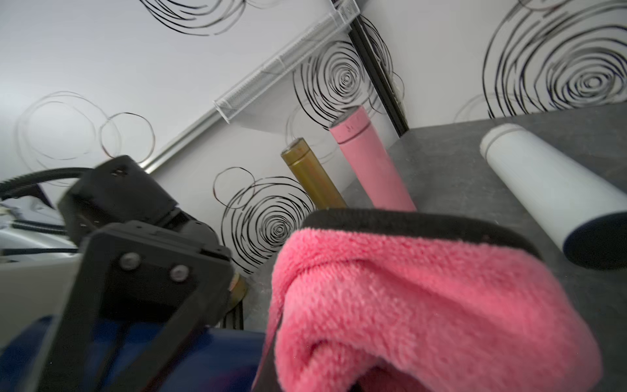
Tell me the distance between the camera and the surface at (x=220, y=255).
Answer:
129 mm.
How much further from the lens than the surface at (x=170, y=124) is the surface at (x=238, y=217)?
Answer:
93 mm.
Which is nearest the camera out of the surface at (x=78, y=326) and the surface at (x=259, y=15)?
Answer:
The surface at (x=78, y=326).
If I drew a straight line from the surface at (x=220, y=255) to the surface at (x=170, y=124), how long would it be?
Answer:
585 mm.
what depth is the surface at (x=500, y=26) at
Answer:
427 mm.
